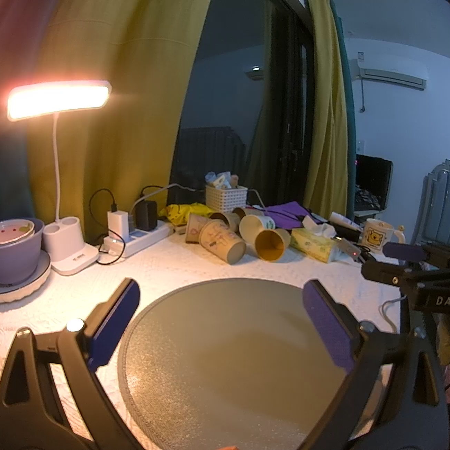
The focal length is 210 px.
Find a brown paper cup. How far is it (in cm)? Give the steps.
Pixel: (217, 239)
Opposite edges: (203, 227), (242, 256)
Apparent size = sqrt((242 - 203)**2 + (256 - 227)**2) = 49 px
Real size ~ 10.2 cm
Distance from the camera = focal length * real size / apparent size = 210 * 10.2 / 49 = 43.7 cm
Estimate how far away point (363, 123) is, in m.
1.60
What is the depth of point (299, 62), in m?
0.98
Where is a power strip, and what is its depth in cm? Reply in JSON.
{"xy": [141, 239], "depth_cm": 44.6}
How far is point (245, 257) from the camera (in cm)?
45.8
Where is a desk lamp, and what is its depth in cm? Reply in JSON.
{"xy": [65, 245], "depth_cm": 33.0}
